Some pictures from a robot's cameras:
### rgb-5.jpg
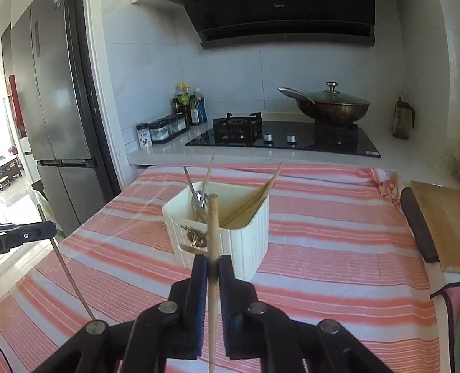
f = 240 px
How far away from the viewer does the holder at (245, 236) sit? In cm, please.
about 33.4 centimetres
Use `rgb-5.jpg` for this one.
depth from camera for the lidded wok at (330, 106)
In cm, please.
about 74.7 centimetres
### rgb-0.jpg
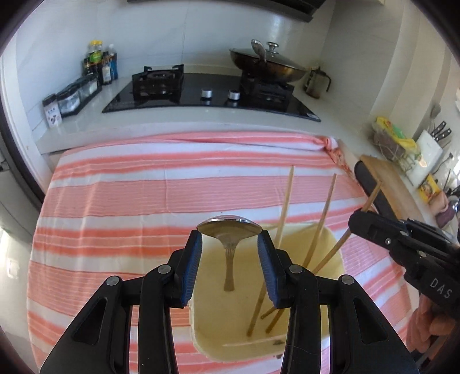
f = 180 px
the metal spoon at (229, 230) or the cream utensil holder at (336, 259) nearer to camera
the metal spoon
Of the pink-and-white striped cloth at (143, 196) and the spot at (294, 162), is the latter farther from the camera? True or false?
true
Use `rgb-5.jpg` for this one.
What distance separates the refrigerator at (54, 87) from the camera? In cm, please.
about 85.3 centimetres
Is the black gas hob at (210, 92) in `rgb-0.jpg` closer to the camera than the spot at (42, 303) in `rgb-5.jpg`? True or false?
false
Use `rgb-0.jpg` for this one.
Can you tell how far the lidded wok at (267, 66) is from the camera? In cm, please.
about 46.7 centimetres
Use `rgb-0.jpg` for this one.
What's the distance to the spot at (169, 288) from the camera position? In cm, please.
about 6.8 centimetres
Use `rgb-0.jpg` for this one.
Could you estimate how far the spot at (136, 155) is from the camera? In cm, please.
about 36.7 centimetres
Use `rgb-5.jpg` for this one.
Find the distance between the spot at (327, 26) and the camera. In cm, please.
about 81.7 centimetres
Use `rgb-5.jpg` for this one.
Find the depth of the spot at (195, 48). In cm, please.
about 118.1 centimetres
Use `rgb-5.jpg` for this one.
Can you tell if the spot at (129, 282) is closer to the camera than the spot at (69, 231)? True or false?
true
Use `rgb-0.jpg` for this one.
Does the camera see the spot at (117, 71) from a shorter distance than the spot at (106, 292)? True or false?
false
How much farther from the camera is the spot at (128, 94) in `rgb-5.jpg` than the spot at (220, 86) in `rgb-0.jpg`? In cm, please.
29.6 centimetres
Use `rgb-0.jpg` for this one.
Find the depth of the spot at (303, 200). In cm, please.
about 36.6 centimetres
